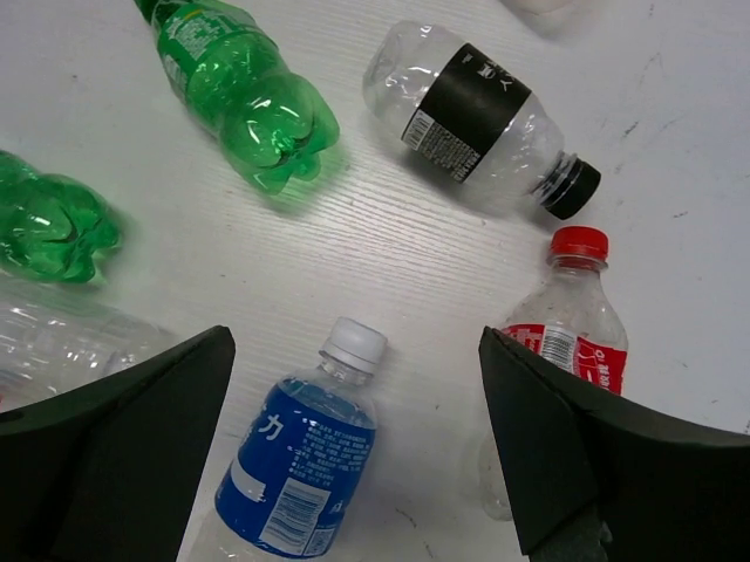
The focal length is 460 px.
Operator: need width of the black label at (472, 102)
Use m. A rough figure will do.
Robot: 0.04
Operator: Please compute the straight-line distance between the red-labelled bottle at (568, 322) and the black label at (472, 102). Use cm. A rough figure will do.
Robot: 12
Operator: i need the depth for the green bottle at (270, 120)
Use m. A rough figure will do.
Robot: 0.23
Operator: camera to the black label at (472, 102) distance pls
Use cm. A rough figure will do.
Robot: 22
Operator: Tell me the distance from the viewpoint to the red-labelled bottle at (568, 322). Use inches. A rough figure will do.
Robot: 9
